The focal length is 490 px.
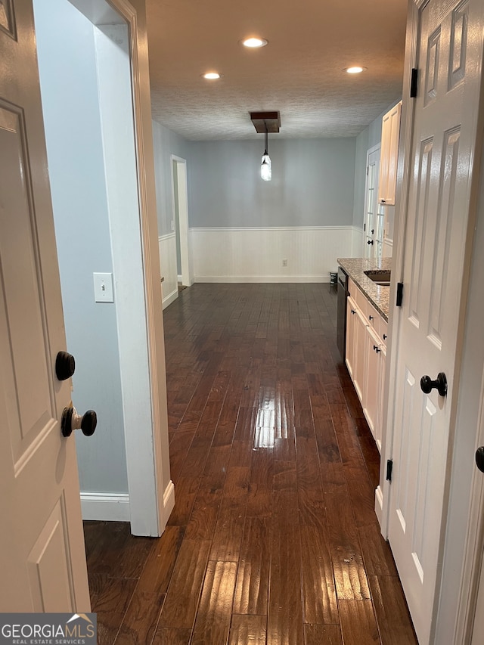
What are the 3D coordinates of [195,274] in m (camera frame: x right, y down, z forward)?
(-0.86, -0.89, 9.04)

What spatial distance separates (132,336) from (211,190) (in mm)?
7017

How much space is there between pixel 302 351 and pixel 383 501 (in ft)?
9.07

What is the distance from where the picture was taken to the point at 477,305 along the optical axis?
113 cm

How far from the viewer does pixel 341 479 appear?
268 centimetres

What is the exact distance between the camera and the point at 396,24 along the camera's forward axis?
2.96 metres

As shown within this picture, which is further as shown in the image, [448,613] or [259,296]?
[259,296]

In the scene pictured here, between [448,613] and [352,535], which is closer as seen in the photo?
[448,613]

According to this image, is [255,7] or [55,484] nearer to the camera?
[55,484]

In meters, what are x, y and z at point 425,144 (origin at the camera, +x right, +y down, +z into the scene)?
(0.60, -0.58, 1.61)

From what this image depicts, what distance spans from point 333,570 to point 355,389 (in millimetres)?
2001

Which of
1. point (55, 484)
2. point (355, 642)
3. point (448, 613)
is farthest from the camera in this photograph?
point (355, 642)

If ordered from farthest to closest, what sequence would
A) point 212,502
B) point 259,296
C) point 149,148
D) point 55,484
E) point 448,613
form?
1. point 259,296
2. point 212,502
3. point 149,148
4. point 448,613
5. point 55,484

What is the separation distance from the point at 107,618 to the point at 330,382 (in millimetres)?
2684

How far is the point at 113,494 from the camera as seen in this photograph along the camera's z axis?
233 cm

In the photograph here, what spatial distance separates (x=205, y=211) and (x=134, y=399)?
7038mm

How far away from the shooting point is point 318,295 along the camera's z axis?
304 inches

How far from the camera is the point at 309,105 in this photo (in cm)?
547

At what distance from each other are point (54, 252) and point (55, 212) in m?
1.06

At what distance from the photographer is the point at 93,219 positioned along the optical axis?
2029mm

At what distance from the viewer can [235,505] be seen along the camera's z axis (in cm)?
248

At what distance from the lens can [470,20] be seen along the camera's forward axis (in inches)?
47.1

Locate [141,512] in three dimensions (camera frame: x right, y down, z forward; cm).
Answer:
(-46, 86, 221)
